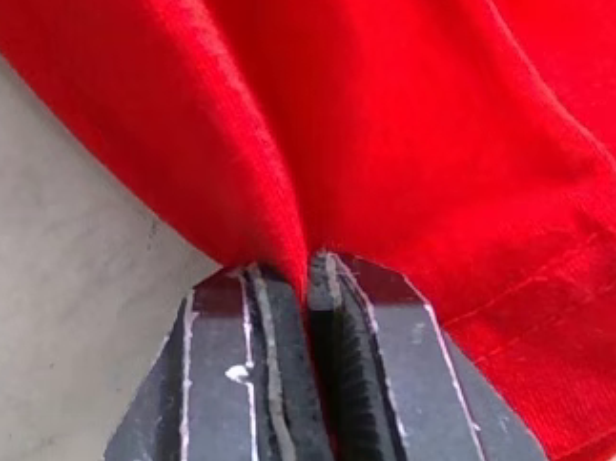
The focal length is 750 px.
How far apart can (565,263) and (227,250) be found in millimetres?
44

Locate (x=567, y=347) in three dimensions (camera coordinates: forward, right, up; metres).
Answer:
(0.101, 0.033, -0.015)

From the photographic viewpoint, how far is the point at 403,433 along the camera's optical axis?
0.066 m

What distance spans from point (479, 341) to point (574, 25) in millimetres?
49

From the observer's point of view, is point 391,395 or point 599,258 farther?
point 599,258

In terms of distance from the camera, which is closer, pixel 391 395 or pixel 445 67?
pixel 391 395

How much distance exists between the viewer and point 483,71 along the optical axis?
10.5 cm

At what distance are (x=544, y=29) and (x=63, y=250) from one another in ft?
0.253

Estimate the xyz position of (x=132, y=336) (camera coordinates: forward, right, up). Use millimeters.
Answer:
(107, -26, -15)

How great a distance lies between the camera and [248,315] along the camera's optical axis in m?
0.078

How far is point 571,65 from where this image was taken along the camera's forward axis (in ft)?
0.365

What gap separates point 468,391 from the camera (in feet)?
0.236

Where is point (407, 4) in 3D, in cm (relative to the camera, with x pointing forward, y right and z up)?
(10.3, 1.3, 3.1)

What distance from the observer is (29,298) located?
10.6cm

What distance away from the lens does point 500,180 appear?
103mm

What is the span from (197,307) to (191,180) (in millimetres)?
19

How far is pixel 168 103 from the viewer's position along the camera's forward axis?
8.9 cm

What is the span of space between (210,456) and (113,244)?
5.1cm

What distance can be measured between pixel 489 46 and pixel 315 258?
41 mm

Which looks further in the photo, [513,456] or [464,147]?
[464,147]

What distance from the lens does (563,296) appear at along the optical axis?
0.333 feet
